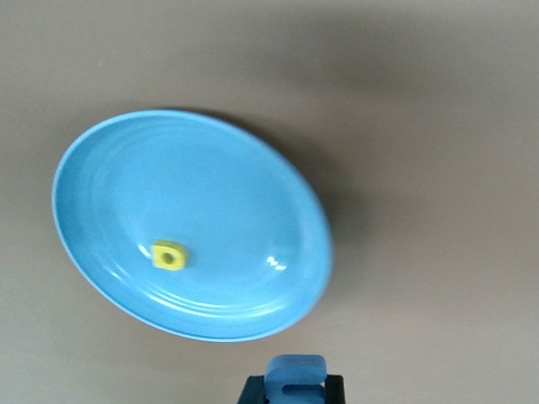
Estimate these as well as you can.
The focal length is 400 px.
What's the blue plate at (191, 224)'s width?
The breadth of the blue plate at (191, 224) is about 7.7 inches.

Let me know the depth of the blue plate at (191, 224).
By my estimate, the blue plate at (191, 224) is 11.7 inches from the camera.

